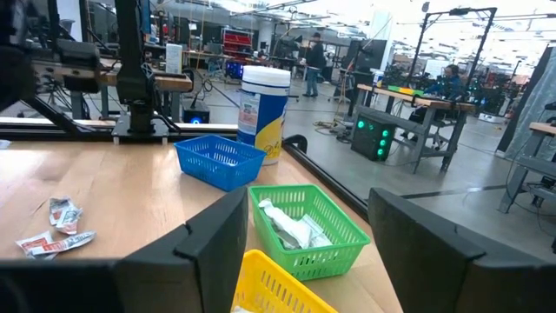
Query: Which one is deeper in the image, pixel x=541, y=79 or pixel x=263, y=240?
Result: Pixel x=541, y=79
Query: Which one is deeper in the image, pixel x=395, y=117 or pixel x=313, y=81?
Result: Pixel x=313, y=81
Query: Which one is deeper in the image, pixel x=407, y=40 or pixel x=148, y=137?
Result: Pixel x=407, y=40
